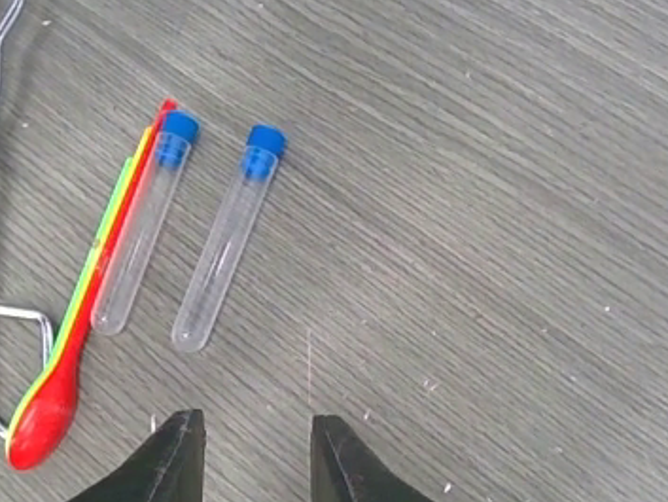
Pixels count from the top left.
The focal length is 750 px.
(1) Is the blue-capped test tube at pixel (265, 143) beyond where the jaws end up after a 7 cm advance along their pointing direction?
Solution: Yes.
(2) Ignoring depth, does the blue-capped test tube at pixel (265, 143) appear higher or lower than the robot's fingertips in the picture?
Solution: Higher.
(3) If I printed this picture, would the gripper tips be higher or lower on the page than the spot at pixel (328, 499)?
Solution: Higher.
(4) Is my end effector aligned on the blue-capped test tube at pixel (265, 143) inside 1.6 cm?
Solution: No.
